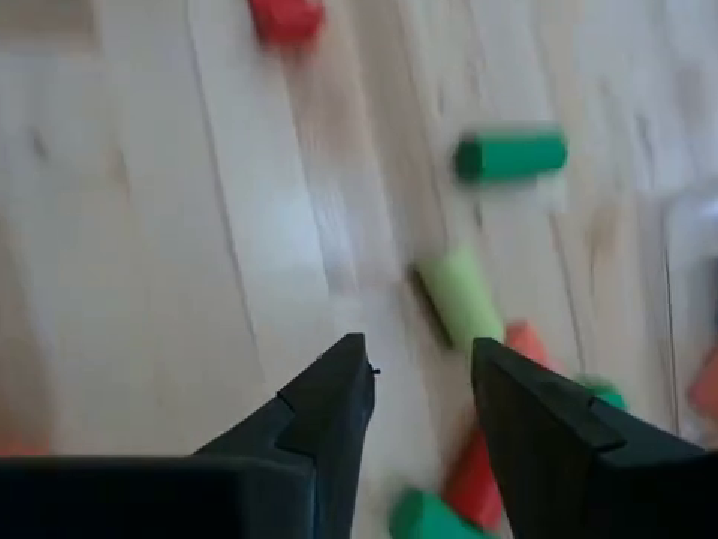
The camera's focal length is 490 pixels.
(1) What's the distance from my viewpoint to the light-green cylinder at column 459, row 297 (m)? No need to be exact. Use a full sentence.
Solution: The range from the camera to the light-green cylinder at column 459, row 297 is 0.26 metres.
(2) Between the point at column 39, row 252 and the light-green cylinder at column 459, row 297, what's the distance (m)? No need to be exact. Use a full sentence.
Solution: As the crow flies, the point at column 39, row 252 to the light-green cylinder at column 459, row 297 is 0.20 metres.
(3) How much more distant from the viewpoint is the point at column 690, row 41 than the point at column 39, row 252 (m)? No need to be exact. Use a full sentence.
Solution: The additional distance from the camera to the point at column 690, row 41, beyond the point at column 39, row 252, is 0.15 metres.
(4) Checking: how far is the point at column 96, row 45 from my camera right now (m)? No need to be exact. Use a full sentence.
Solution: Judging by eye, the point at column 96, row 45 is 0.24 metres from the camera.
(5) What distance separates the point at column 651, row 83 from the camera (m)? No need to be exact. Use a full sentence.
Solution: The scene depth at the point at column 651, row 83 is 0.36 metres.
(6) What's the z-distance of the point at column 448, row 141 from the camera (m)? No need to be exact. Use a full sentence.
Solution: The distance from the camera to the point at column 448, row 141 is 0.30 metres.
(7) If you stretched a string from the point at column 651, row 83 straight to the point at column 501, row 318, how long would it be (m)? No need to be exact. Use a full sentence.
Solution: The Euclidean distance from the point at column 651, row 83 to the point at column 501, row 318 measures 0.22 metres.
